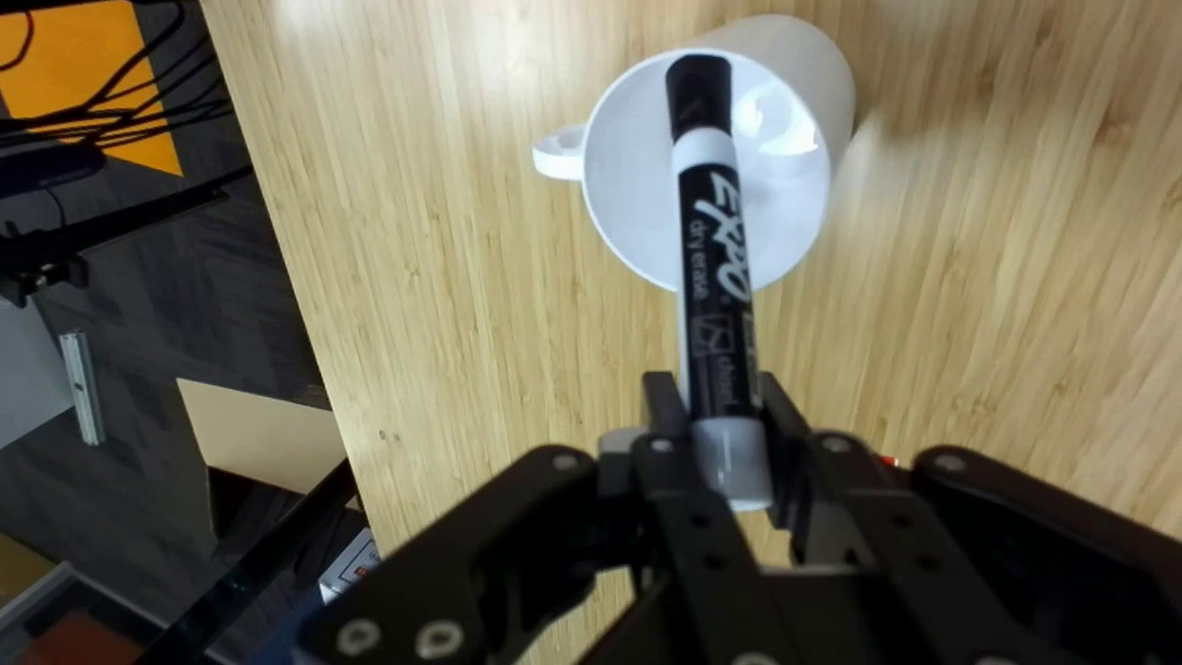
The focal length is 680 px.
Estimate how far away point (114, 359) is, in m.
2.106
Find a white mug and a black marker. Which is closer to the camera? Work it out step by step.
White mug: pixel (605, 153), depth ≈ 20.1 cm
Black marker: pixel (720, 370), depth ≈ 15.1 cm
Depths: 15.1 < 20.1
Closer to the camera: black marker
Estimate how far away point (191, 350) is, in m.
1.893
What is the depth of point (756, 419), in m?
0.149
